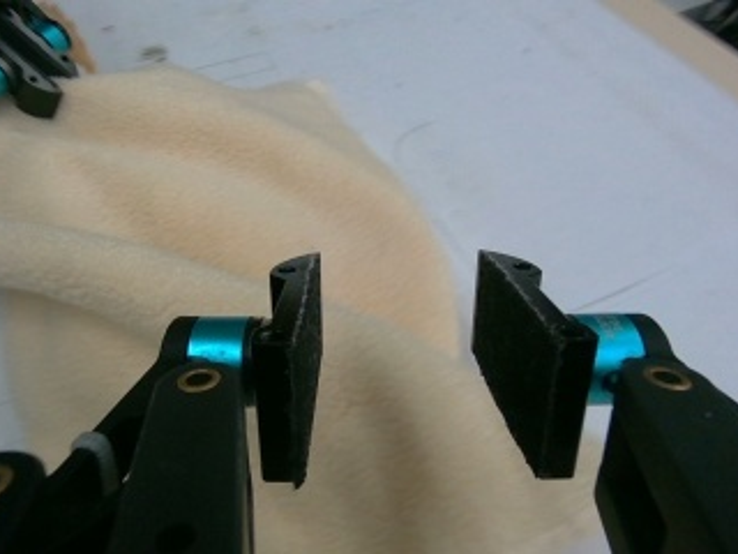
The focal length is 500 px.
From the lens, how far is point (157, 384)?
0.225ft

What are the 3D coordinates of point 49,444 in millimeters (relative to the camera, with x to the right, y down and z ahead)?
(-121, 64, 183)

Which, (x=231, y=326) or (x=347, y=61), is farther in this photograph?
(x=347, y=61)

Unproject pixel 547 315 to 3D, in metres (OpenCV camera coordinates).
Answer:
(0.029, 0.006, 0.083)

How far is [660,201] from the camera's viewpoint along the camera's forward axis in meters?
0.27

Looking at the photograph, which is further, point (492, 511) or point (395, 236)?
point (395, 236)

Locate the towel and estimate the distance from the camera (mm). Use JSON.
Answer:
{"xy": [137, 218], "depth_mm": 214}

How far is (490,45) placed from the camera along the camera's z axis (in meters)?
0.35

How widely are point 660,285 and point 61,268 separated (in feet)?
0.86

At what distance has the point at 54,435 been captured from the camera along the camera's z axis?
184 mm

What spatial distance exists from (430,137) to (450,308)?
0.394 feet

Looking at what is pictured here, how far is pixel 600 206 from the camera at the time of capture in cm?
26.7

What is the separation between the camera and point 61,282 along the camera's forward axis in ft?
0.58

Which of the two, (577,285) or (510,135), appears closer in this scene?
(577,285)

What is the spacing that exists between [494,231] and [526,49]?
0.554 feet

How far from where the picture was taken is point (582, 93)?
1.052 ft

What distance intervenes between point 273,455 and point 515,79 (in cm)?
31.5

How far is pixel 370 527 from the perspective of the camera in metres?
0.17
